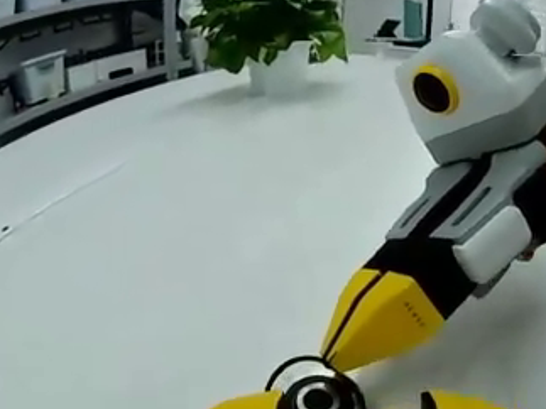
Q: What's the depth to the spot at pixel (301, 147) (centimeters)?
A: 47.4 centimeters
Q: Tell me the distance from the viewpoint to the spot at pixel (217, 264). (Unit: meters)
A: 0.264 meters
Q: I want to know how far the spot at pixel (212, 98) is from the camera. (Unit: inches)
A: 33.0 inches
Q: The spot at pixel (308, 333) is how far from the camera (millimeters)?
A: 198 millimeters
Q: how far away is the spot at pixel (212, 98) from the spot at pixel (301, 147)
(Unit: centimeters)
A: 44.7 centimeters
